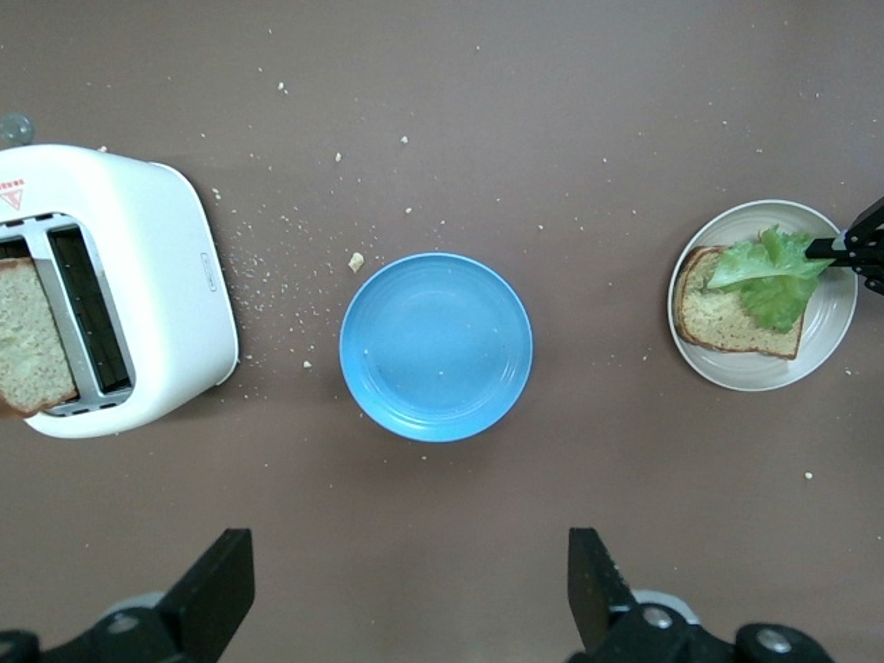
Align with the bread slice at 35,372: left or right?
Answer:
Left.
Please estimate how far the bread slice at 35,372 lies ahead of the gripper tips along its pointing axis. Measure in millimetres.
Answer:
~217mm.
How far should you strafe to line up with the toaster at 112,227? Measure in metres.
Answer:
Left: 0.236m.
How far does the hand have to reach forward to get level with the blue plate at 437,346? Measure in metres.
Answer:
~0.405m.
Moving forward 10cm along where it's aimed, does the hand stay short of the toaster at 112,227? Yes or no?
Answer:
Yes.
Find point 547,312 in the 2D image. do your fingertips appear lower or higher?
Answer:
Lower.
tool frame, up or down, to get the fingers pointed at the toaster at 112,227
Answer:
Up.
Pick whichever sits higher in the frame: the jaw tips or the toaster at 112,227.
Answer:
The toaster at 112,227.
